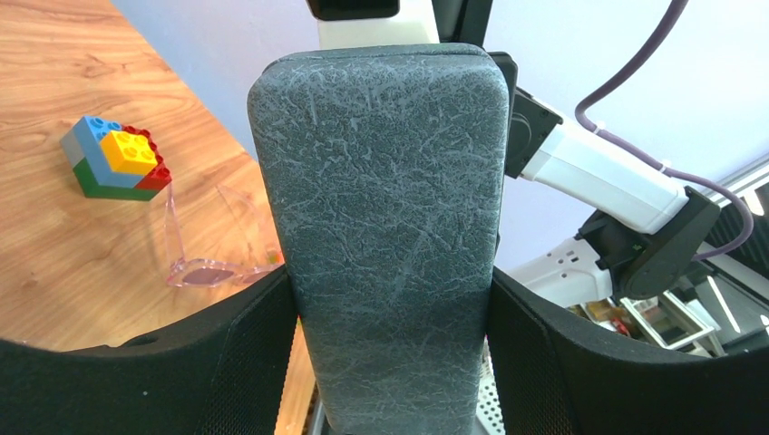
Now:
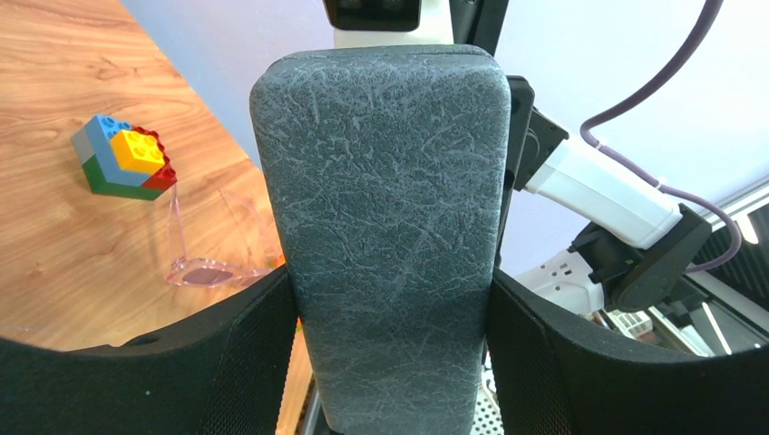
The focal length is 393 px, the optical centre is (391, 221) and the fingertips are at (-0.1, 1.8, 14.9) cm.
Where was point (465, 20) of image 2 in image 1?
[453, 6]
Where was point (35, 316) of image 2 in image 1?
[33, 327]
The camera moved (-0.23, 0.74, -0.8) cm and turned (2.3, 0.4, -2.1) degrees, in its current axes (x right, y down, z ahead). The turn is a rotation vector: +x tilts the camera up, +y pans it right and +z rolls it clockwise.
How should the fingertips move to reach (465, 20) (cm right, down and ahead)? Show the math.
Match in image 1: (453, 6)
Lens distortion: small
Corrected for the turn = (453, 6) rotated by (-2.3, -0.4, 2.1) degrees = (456, 29)
Shift in x = 456 - 465 = -9 px, too small to triangulate
Depth by eye: about 23.1 cm
Right of the camera = (x - centre x) * depth / focal length = (465 - 391) * 23.1 / 393 = 4.3 cm
Down from the camera = (y - centre y) * depth / focal length = (20 - 221) * 23.1 / 393 = -11.8 cm
From the fingertips = (right, down, depth) - fingertips = (4.3, -11.8, 23.1) - (-0.1, 1.8, 14.9) = (4.4, -13.6, 8.2) cm
Between the fingers? no
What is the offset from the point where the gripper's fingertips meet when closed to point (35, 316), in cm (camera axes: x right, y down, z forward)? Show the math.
Match in image 1: (33, 327)
Lens distortion: small
Corrected for the turn = (33, 327) rotated by (-2.3, -0.4, 2.1) degrees = (20, 331)
Shift in x = 20 - 35 = -15 px
Pixels from centre = 20 - 391 = -371 px
Depth = (focal length * move right - pixels from centre * move ahead) / shift = (393 * (-0.23) - (-371) * (-0.8)) / (-15) = (-90.39 - 296.8) / (-15) = -387.19 / (-15) = 25.8 cm
Right of the camera: about -23.7 cm
Down from the camera: about 6.4 cm
From the fingertips = (right, down, depth) - fingertips = (-23.7, 6.4, 25.8) - (-0.1, 1.8, 14.9) = (-23.6, 4.6, 10.9) cm
Between the fingers? no
